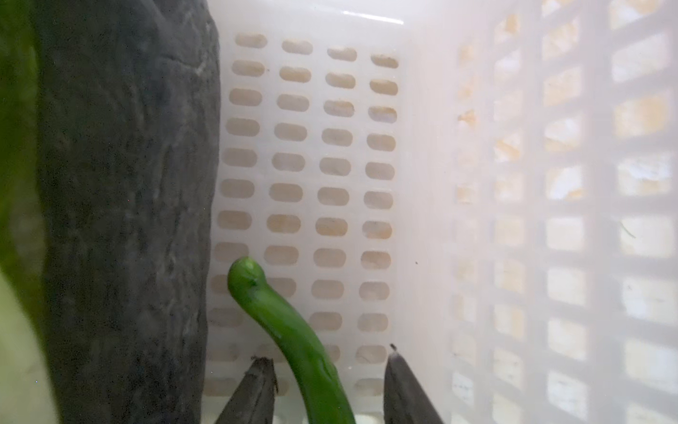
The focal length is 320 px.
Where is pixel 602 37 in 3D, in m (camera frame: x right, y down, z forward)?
(0.059, -0.037, 0.072)

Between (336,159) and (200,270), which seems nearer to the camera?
(200,270)

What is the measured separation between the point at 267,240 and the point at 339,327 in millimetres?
37

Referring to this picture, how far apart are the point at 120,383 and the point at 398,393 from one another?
6.2 centimetres

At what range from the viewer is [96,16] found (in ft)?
0.20

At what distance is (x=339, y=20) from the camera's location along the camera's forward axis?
113mm

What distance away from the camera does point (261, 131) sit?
108 mm

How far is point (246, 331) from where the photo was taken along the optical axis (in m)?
0.10

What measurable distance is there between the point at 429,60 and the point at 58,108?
0.11 meters

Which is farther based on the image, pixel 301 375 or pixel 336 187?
pixel 336 187

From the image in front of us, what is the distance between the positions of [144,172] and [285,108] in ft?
0.18

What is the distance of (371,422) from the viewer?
0.365ft

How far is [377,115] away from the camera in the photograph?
0.379ft

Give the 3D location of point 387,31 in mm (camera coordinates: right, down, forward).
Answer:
(18, -62, 116)

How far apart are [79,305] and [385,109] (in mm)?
103

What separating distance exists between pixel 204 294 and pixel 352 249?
5.1 cm

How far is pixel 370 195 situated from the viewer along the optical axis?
115 millimetres

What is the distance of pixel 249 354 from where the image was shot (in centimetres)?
10.1

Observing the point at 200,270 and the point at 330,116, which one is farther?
the point at 330,116

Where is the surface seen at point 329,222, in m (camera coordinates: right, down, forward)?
(-0.003, 0.003, 0.112)

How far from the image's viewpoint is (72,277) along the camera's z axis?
0.07 m
